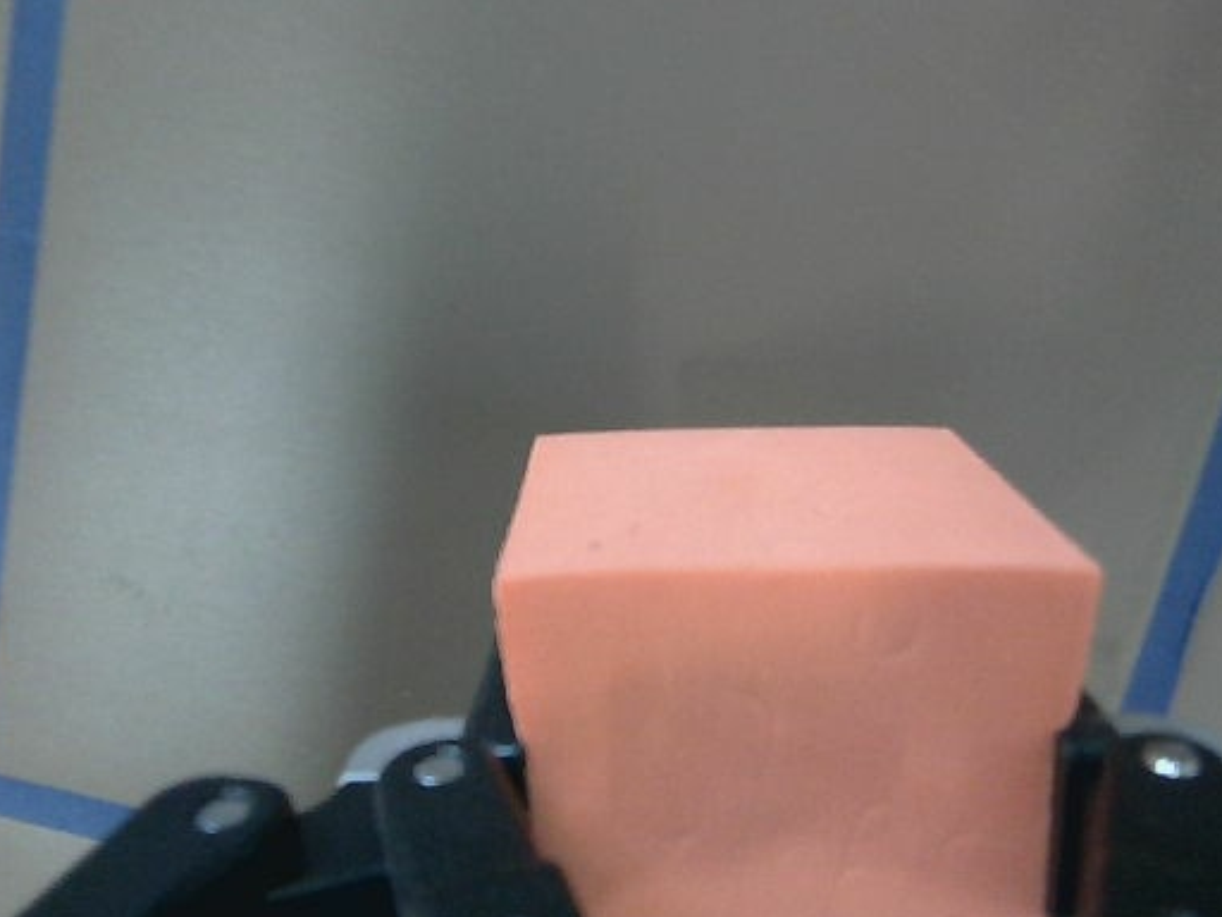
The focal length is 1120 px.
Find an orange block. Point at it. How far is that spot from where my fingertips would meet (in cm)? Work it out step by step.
Where the fingertips would meet: pixel (763, 662), depth ≈ 15.9 cm
Orange block: pixel (793, 650), depth ≈ 11.8 cm
Forward = object depth − fingertip depth = 11.8 − 15.9 = -4.1 cm
Right of the fingertips ≈ 0.0 cm
Down from the fingertips ≈ -1.1 cm
Total distance = √(forward² + right² + down²) = √((-4.1)² + 0.0² + (-1.1)²) = 4.2 cm
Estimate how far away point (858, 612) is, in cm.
11.7
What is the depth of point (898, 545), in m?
0.121
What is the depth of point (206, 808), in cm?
10.2
